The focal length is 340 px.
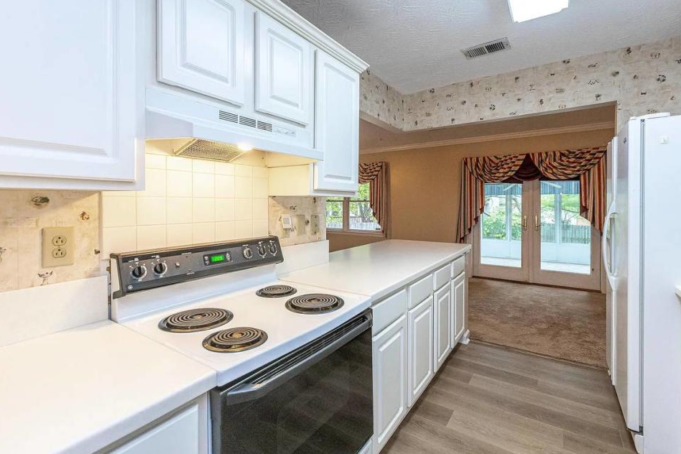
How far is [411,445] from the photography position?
1799 millimetres

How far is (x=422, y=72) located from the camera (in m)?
2.99

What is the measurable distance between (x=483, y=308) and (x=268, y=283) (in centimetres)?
329

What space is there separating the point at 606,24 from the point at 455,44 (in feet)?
3.17

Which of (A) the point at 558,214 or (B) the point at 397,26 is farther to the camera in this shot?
(A) the point at 558,214

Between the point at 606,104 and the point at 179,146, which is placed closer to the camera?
the point at 179,146

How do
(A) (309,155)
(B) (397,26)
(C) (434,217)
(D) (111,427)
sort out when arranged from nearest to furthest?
(D) (111,427), (A) (309,155), (B) (397,26), (C) (434,217)

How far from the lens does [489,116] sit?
3152 mm

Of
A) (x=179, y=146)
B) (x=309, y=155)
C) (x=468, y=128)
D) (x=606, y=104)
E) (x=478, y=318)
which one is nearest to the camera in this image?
(x=179, y=146)

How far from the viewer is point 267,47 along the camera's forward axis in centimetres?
142

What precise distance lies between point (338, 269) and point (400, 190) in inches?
179

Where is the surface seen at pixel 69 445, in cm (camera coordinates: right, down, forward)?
(-47, 38, 58)

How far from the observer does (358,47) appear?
2.53 metres

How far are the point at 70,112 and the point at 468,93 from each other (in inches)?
128

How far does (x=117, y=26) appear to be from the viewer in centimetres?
93

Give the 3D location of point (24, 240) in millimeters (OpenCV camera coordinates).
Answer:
(-971, 41, 1032)

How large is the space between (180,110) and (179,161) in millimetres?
348

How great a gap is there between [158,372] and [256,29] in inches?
50.9

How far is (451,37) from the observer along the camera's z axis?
7.84ft

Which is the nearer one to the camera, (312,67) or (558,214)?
(312,67)

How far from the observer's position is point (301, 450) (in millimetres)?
1033

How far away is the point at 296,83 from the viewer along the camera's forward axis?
1.58m

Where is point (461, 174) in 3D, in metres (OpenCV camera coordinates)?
(2.05, -0.89, 5.65)
